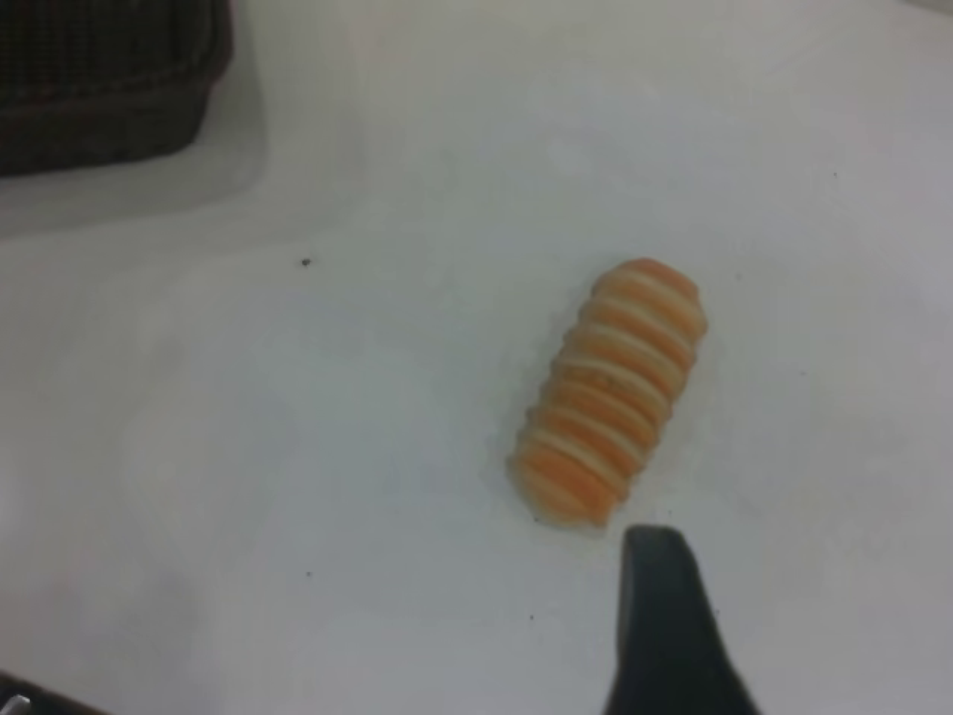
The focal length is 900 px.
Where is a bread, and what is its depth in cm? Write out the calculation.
Pixel: (609, 396)
Endpoints: (548, 518), (669, 268)
Apparent span = √((669 - 548)² + (518 - 268)²) = 278 px
True span ≈ 14.4 cm
Depth = focal length · true span / apparent span = 900 · 14.4 / 278 = 46.6 cm
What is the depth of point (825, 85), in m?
0.567
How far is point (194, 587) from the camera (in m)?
0.420
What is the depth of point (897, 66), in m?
0.576
